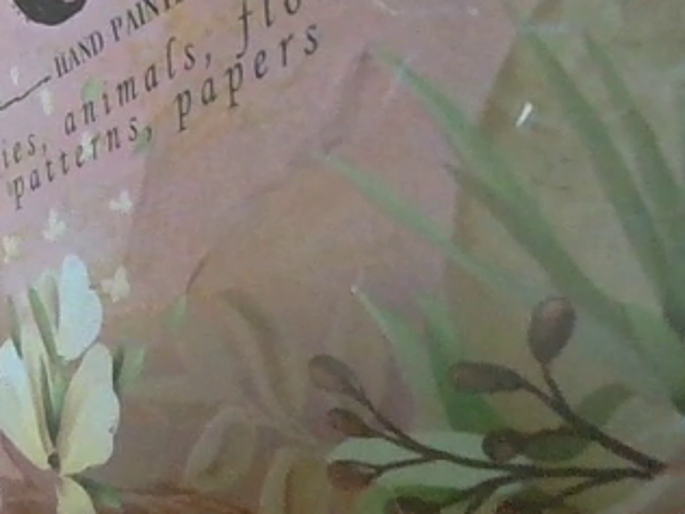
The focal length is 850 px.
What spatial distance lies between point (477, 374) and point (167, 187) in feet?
0.12

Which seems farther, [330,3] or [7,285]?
[7,285]

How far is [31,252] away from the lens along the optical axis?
0.10 meters

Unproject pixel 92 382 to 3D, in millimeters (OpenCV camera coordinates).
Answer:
(-28, 14, 94)

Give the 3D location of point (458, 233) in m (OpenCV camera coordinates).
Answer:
(0.009, -0.002, 0.065)

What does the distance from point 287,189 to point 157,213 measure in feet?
0.06

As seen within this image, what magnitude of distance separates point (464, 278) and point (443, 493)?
1.8 cm

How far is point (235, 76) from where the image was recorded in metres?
0.07

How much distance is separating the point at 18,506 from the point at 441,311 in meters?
0.07

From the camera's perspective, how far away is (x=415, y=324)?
6.8 cm

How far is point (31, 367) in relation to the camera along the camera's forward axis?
0.10 m

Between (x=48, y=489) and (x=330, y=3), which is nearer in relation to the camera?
(x=330, y=3)

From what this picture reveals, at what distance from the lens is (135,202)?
0.281ft

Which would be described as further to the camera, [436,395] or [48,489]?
[48,489]

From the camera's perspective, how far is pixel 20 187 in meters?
0.10

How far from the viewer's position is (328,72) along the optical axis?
69 millimetres

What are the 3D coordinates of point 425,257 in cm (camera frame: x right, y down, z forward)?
(0.6, 0.0, 6.7)

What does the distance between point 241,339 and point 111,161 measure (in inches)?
0.94

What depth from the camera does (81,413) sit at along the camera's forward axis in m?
0.10

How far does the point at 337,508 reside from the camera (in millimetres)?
76

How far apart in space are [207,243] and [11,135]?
1.29 inches
